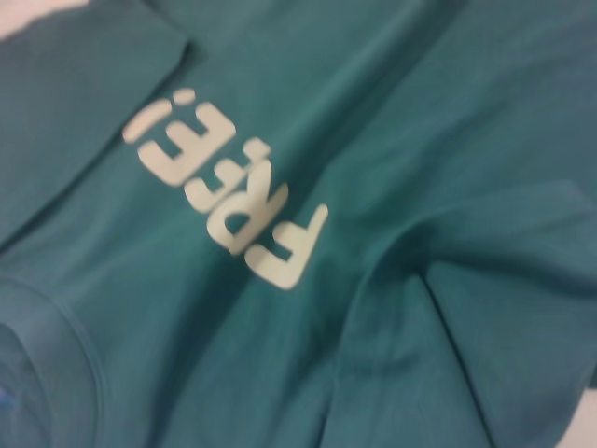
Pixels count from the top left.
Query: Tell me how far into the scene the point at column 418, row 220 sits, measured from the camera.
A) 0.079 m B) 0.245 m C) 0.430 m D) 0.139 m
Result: B)
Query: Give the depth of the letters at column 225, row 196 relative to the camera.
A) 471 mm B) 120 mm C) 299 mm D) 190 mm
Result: C)
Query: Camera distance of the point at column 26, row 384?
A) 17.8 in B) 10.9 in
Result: B)
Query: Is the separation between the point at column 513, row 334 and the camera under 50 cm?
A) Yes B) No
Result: A)
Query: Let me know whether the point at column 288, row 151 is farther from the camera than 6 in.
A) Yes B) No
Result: A)
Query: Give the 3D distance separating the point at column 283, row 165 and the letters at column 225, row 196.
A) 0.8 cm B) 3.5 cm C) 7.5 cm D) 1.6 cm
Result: B)
